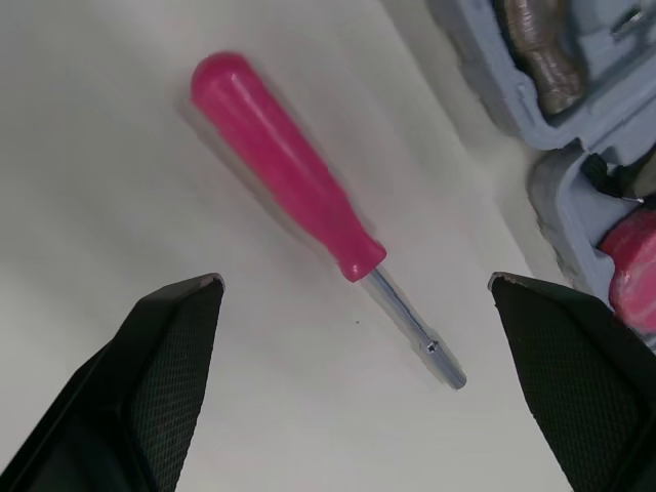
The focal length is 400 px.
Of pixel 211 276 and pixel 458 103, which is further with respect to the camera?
pixel 458 103

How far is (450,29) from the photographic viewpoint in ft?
0.391

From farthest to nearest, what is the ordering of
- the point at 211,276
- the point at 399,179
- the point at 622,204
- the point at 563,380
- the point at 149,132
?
the point at 622,204, the point at 399,179, the point at 149,132, the point at 211,276, the point at 563,380

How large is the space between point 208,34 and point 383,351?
12.8cm

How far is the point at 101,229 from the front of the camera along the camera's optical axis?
12.3 centimetres

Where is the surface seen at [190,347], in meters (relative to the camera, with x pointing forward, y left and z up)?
(0.077, 0.027, -0.019)

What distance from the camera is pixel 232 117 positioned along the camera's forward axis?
0.110 m

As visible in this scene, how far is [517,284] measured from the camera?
89 millimetres

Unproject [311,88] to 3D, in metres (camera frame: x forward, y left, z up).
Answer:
(0.122, 0.006, 0.049)

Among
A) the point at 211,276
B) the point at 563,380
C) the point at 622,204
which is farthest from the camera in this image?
the point at 622,204

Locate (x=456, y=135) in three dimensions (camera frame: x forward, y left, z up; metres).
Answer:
(0.137, -0.043, 0.039)

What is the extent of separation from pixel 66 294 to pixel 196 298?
7.3 centimetres

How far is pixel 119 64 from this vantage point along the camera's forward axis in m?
0.109

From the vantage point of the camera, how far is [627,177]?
152 mm

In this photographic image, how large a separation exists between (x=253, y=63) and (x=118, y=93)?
0.039m

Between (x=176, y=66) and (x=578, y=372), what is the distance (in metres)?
0.120

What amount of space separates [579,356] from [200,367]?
0.071 meters

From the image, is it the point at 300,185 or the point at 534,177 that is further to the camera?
the point at 534,177

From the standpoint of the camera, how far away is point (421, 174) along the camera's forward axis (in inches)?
5.52

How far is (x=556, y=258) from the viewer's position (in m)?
0.166

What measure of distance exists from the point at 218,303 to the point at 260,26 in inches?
3.10

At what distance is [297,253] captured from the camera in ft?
0.461

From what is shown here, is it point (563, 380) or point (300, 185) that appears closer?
point (563, 380)
